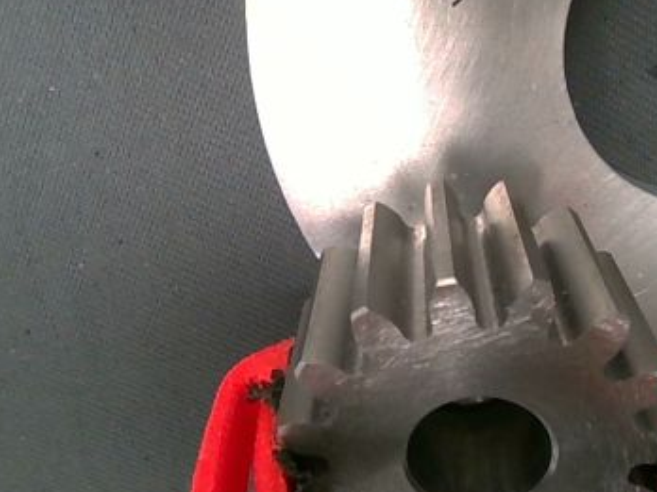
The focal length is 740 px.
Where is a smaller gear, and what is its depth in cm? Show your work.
Location: (463, 451)
Edges: (295, 456), (642, 317)
Size in pixels = sqrt((642 - 295)**2 + (456 - 317)**2) = 374 px
Actual size ~ 3.9 cm
Depth = focal length * actual size / size in pixels = 740 * 3.9 / 374 = 7.7 cm
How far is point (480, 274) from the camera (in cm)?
7.7
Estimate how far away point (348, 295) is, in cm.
8.3
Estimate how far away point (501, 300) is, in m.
0.073
